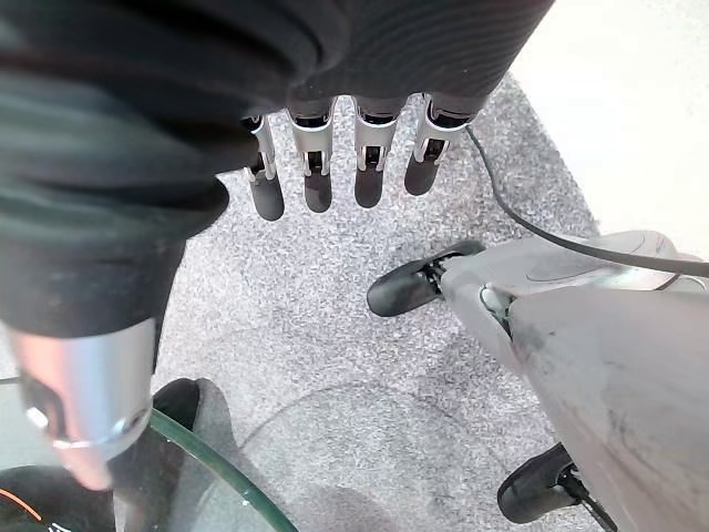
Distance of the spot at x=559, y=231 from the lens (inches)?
Roughly 21.5 inches
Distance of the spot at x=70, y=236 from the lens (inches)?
Roughly 1.7 inches
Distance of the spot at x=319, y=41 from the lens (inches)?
Roughly 2.2 inches
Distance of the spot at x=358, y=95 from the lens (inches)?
Roughly 3.1 inches
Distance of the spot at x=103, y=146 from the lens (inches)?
Roughly 1.6 inches
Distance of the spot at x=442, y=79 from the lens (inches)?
Roughly 2.8 inches
